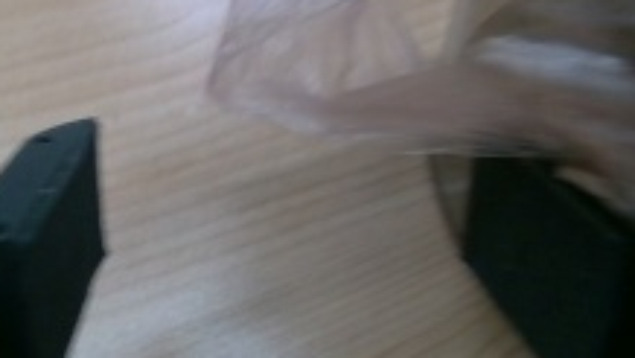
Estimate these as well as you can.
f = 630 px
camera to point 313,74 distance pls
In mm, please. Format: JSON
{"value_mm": 163}

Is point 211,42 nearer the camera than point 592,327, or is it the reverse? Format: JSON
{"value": "point 592,327"}

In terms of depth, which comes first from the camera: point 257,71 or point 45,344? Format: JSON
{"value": "point 45,344"}

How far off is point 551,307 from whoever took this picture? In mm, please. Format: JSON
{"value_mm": 86}

